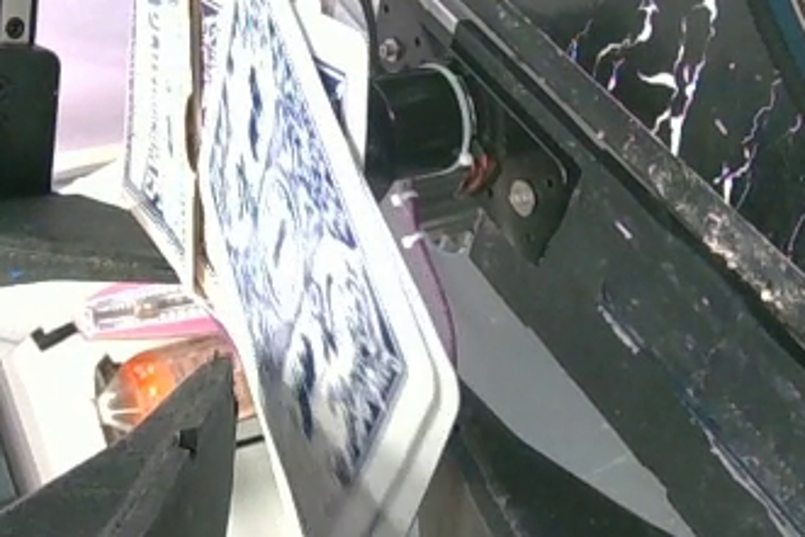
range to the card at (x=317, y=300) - 12.6 centimeters
